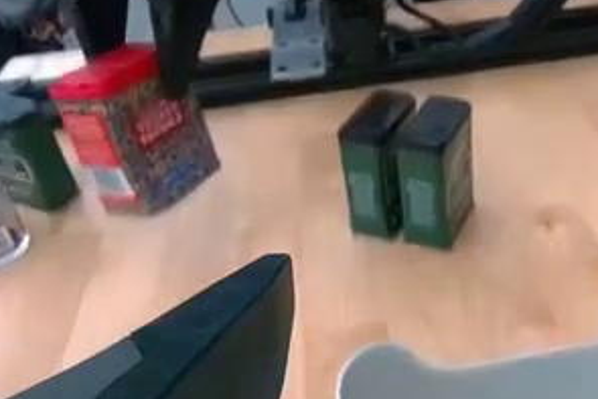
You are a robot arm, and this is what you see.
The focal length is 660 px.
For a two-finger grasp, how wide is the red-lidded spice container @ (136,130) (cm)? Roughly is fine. 7 centimetres.
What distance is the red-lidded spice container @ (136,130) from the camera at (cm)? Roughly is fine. 34 centimetres.
